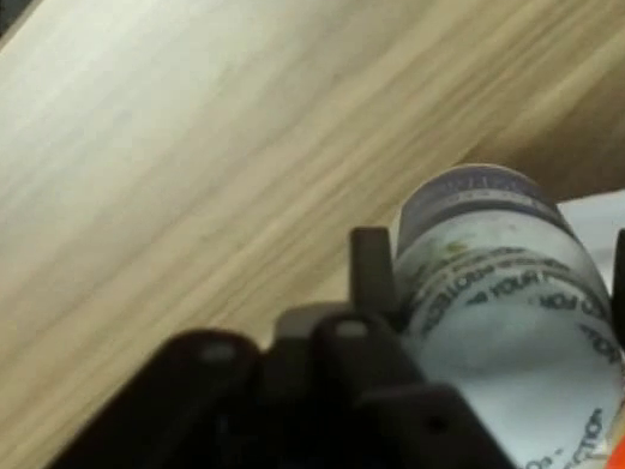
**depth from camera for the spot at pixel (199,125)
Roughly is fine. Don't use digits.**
ten inches

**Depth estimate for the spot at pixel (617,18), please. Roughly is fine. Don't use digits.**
nine inches

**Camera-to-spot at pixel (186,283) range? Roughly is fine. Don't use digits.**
eleven inches

